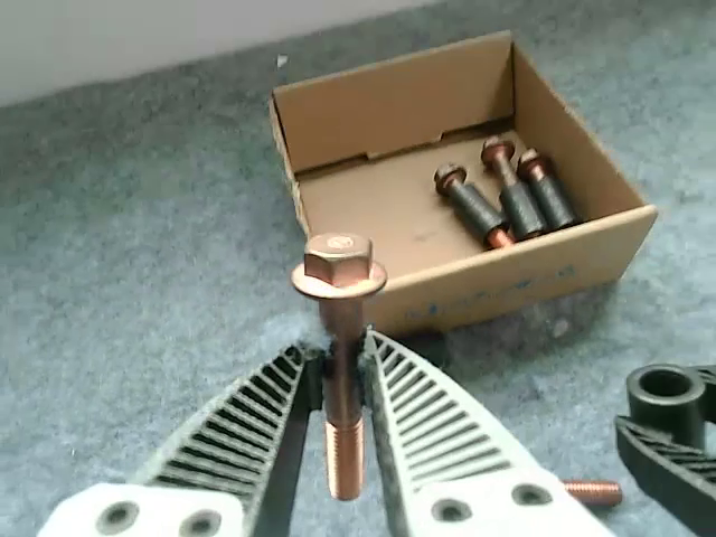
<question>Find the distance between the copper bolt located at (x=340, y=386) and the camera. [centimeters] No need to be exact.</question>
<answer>12</answer>
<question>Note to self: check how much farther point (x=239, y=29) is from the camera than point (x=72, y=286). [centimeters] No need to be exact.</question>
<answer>12</answer>
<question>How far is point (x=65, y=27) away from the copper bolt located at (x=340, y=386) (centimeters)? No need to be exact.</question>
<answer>40</answer>
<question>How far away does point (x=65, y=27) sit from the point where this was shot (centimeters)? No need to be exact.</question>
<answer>38</answer>
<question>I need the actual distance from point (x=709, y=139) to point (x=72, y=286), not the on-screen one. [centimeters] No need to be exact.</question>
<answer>40</answer>
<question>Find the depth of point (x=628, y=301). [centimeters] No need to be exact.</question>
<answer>26</answer>
